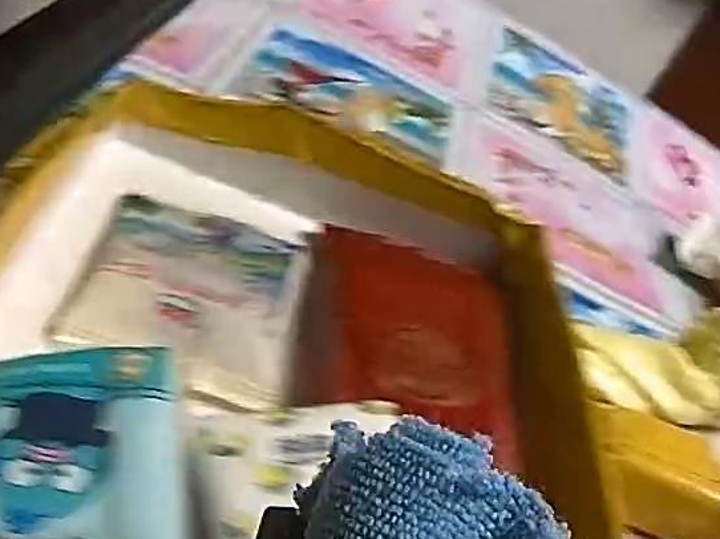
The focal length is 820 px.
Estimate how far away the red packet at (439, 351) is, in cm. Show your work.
Real size ≈ 7.4 cm
Opposite edges: (306, 307), (512, 375)
Size in the image = √((512 - 306)² + (375 - 307)²) = 217 px
Distance = focal length × real size / size in the image = 820 × 7.4 / 217 = 28.0 cm
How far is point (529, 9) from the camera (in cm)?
159.3
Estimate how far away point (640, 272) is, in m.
0.469
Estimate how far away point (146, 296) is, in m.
0.240
